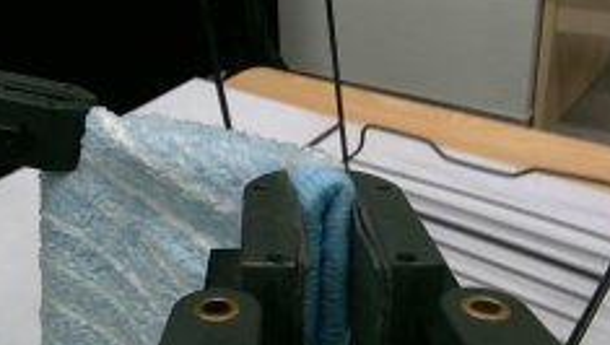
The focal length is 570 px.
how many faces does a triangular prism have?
five faces
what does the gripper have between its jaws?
it's holding a folded bit of blue cloth.
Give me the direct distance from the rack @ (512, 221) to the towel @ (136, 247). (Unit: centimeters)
About 30.9 centimeters.
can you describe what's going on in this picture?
a robot gripper with dark jaws is pinching a light blue striped cloth, and another dark gripper-like part on the left is at the cloth's other corner. behind them is a dark wire rack over a white surface with a wooden edge. there's a grey panel in the background.
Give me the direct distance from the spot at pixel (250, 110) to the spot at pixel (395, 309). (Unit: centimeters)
About 54.2 centimeters.
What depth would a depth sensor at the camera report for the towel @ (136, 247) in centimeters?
About 16.4 centimeters.
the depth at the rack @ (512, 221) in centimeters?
About 40.4 centimeters.
